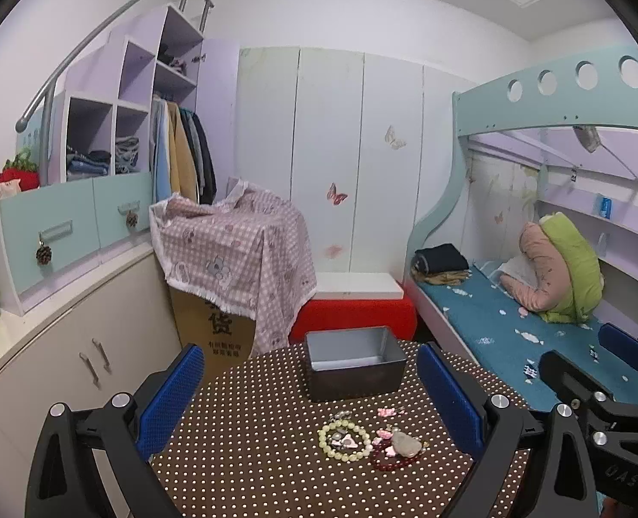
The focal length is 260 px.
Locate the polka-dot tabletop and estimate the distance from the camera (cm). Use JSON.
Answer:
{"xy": [269, 477], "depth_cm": 22.6}

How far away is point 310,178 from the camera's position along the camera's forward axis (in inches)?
60.98

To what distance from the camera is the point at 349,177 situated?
1553 millimetres

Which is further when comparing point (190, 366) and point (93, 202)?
point (93, 202)

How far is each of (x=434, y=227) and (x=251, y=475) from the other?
169.7 centimetres

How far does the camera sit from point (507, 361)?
78.2 centimetres

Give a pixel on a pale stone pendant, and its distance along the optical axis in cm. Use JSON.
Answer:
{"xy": [407, 446], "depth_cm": 25.4}

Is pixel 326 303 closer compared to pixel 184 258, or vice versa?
pixel 184 258

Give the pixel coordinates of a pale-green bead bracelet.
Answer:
[344, 441]

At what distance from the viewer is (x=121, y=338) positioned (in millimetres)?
639

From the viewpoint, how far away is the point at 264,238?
87.6 centimetres

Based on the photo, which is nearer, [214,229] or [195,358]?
[195,358]

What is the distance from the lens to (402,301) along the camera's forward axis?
1.43 metres

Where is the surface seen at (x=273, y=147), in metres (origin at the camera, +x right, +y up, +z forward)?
(-0.269, 0.670, 1.477)

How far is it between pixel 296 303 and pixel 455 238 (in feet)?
3.88

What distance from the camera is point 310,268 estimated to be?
149.1cm

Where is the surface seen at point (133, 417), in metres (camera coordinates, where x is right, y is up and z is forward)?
(-0.057, -0.048, 0.055)

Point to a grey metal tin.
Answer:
(354,366)

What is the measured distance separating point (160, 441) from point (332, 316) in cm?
139.6

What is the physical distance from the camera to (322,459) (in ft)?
0.84

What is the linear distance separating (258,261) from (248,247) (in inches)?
2.40

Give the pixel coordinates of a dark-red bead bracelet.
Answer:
(391, 460)
